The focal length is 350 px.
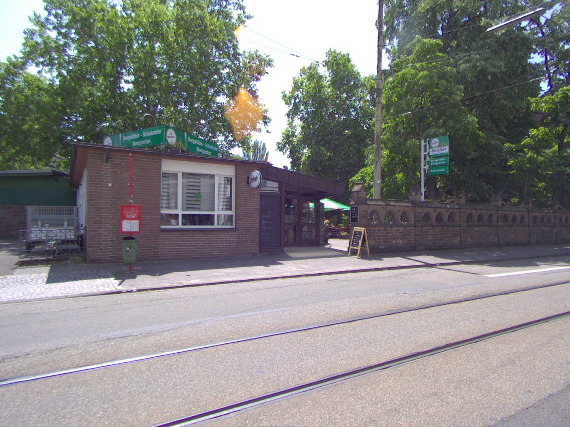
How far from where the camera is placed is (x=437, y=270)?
10.6 metres

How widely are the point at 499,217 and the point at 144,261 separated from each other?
63.4 ft

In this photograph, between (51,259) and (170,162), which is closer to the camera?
(51,259)

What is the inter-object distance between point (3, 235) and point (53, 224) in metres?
11.4

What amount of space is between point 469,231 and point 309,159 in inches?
948

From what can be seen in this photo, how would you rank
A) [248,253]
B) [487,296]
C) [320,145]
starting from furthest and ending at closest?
1. [320,145]
2. [248,253]
3. [487,296]

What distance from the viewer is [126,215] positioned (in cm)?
932

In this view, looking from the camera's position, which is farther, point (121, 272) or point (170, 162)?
point (170, 162)

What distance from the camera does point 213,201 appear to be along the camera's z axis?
41.3ft

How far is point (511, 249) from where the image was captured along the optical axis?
17.4 meters

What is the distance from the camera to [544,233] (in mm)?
23561

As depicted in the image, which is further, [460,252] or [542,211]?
[542,211]

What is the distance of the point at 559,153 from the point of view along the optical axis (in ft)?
98.9

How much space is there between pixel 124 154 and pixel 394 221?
36.8ft

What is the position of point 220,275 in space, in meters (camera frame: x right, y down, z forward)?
(-1.67, 1.54, 8.96)

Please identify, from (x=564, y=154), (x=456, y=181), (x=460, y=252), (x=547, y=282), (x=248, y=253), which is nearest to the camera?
(x=547, y=282)

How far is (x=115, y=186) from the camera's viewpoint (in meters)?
10.6

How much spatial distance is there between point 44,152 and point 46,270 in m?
15.6

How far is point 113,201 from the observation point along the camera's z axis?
10.5 m

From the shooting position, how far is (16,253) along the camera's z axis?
11.2m

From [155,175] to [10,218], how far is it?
14.9 m

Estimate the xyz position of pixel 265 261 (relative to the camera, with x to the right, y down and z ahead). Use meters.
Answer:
(-0.64, 1.48, 11.25)

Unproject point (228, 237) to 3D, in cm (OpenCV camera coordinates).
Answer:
(-205, 82, 1260)
